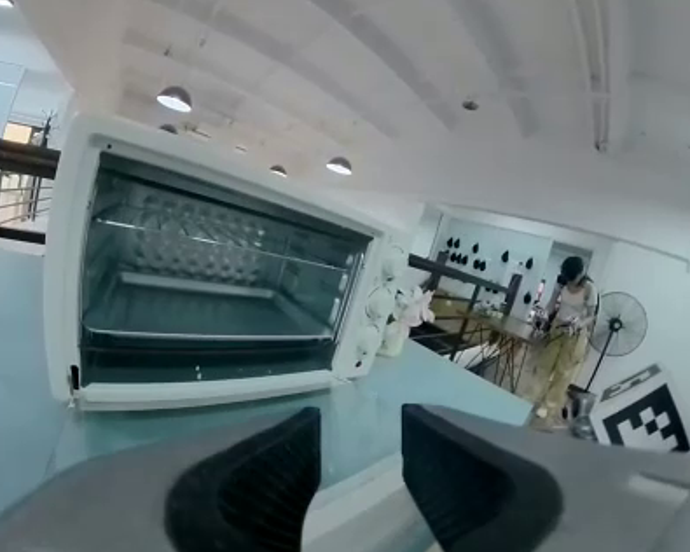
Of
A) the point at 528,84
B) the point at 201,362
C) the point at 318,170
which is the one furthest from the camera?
the point at 318,170

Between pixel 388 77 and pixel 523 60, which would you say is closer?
pixel 523 60

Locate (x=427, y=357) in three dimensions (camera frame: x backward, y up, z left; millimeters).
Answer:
(-658, -217, -217)

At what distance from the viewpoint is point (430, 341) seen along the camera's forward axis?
2.664m

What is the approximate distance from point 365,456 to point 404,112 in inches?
201.41

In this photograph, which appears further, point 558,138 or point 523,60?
point 558,138

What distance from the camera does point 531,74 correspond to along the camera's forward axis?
2.288m

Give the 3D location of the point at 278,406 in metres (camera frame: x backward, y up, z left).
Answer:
(-0.319, -0.170, 0.089)

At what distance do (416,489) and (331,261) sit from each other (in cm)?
34.7

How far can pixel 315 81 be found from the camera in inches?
151.28

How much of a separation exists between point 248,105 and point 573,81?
17.827 ft

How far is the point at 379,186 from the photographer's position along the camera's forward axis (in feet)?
17.699

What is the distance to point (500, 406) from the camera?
0.468 metres

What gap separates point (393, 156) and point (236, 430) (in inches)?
227.91

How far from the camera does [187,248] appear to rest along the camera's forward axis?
42.8 centimetres

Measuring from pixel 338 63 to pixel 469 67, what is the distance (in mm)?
1894

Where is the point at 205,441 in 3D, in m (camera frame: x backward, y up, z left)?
(-0.064, -0.047, 0.041)

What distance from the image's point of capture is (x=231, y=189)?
0.232m

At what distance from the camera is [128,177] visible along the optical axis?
0.671 ft

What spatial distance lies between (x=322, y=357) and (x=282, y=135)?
6489 millimetres

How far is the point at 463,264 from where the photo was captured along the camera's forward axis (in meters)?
5.858

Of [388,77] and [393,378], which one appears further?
[388,77]

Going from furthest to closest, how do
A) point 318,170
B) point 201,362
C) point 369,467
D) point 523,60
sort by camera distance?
point 318,170, point 523,60, point 201,362, point 369,467
